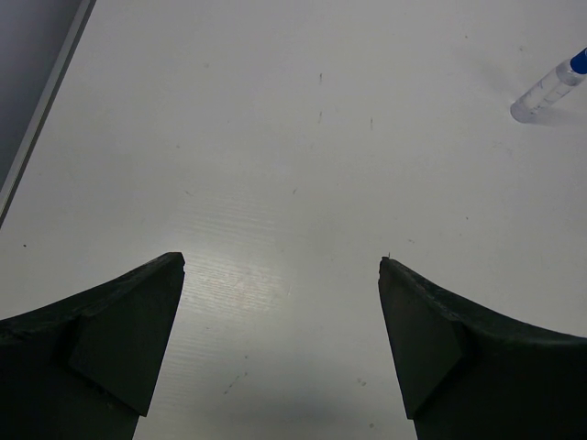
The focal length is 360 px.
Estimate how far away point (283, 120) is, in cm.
43.0
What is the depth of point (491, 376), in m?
0.06
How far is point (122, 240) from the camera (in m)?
0.37
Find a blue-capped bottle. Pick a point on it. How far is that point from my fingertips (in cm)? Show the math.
Where the fingertips would meet: at (278, 263), depth ≈ 14.9 cm
Blue-capped bottle: at (570, 73), depth ≈ 38.8 cm
Ahead = object depth − fingertip depth = 38.8 − 14.9 = 23.9 cm
Right of the fingertips ≈ 30.7 cm
Down from the fingertips ≈ -18.0 cm
Distance = √(ahead² + right² + down²) = √(23.9² + 30.7² + (-18.0)²) = 42.9 cm
